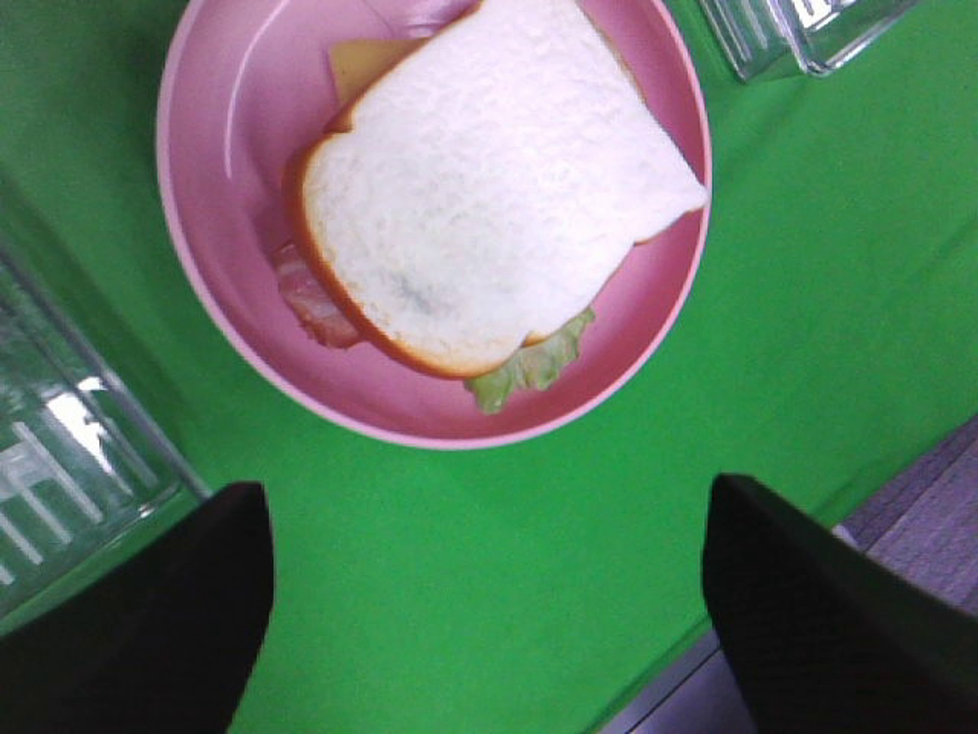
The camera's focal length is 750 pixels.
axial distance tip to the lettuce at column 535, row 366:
0.152 metres
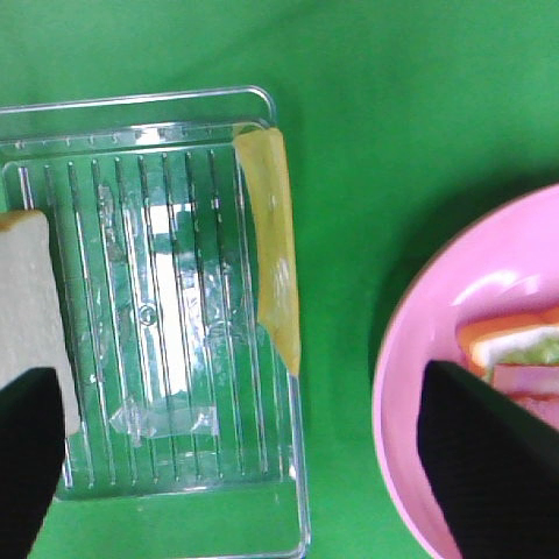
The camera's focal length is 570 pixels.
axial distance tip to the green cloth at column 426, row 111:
0.165 metres
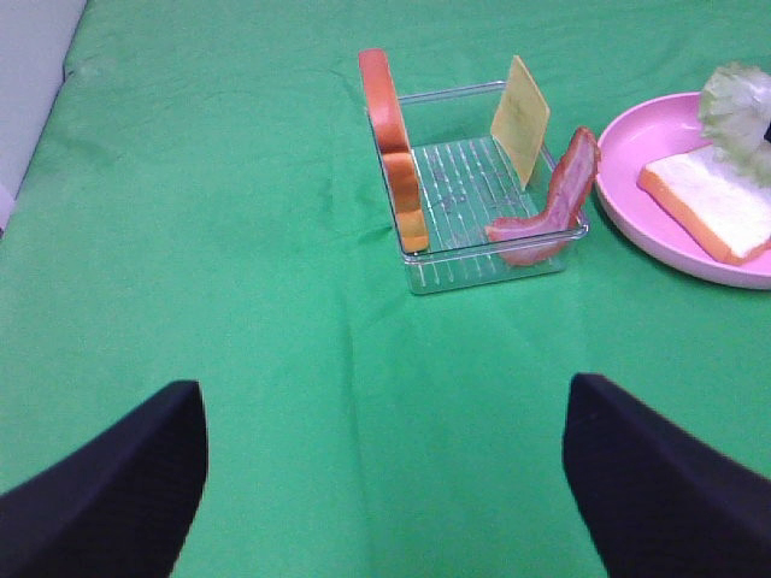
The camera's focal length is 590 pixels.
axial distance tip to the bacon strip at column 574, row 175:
0.317 metres
